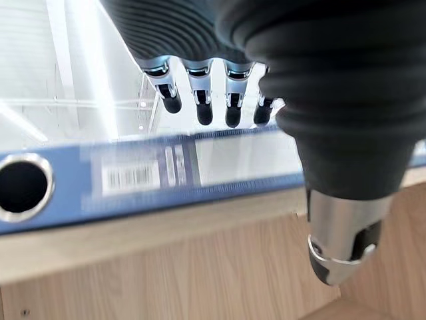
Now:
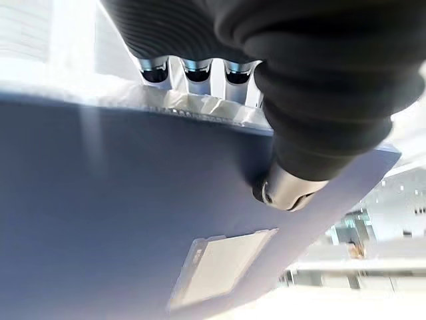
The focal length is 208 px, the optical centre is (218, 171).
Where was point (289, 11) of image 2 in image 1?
on the gripper
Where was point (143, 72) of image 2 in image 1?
on the gripper
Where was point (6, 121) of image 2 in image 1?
out of view
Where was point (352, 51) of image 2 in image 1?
on the gripper
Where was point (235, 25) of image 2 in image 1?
on the gripper
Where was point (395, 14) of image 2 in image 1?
on the gripper
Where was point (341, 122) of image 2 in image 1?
on the gripper
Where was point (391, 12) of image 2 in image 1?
on the gripper
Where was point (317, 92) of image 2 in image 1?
on the gripper
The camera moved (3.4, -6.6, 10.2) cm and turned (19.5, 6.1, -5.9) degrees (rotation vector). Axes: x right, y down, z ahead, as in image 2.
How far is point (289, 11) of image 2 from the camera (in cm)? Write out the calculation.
In image 1: it moves with the camera, so can't triangulate
Estimated depth ≈ 4.6 cm
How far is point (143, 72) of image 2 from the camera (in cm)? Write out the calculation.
In image 1: it moves with the camera, so can't triangulate
Estimated depth ≈ 11.2 cm
